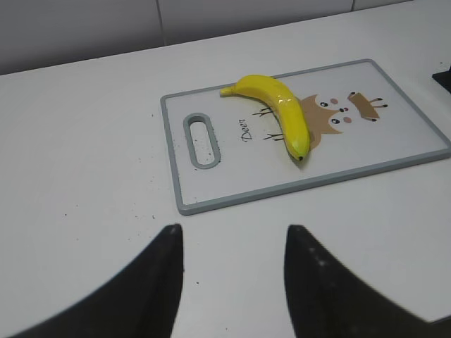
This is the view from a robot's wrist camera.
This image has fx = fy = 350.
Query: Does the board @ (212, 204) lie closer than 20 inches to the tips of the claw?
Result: Yes
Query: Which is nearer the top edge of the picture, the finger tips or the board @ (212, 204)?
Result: The board @ (212, 204)
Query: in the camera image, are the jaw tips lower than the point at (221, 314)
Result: No
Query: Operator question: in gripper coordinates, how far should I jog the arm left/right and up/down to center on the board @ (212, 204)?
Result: Left 0.8 inches and down 4.7 inches
